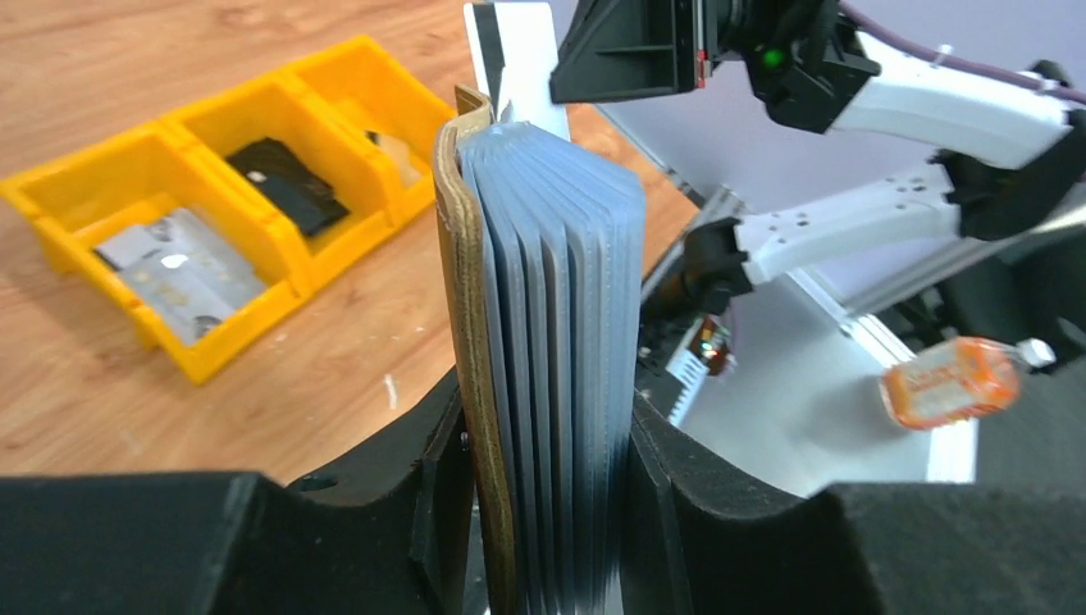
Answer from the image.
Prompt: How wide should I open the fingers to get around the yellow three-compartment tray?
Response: roughly 185 mm

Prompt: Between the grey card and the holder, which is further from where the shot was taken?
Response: The grey card is deeper.

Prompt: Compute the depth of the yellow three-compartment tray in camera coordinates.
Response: Roughly 428 mm from the viewpoint.

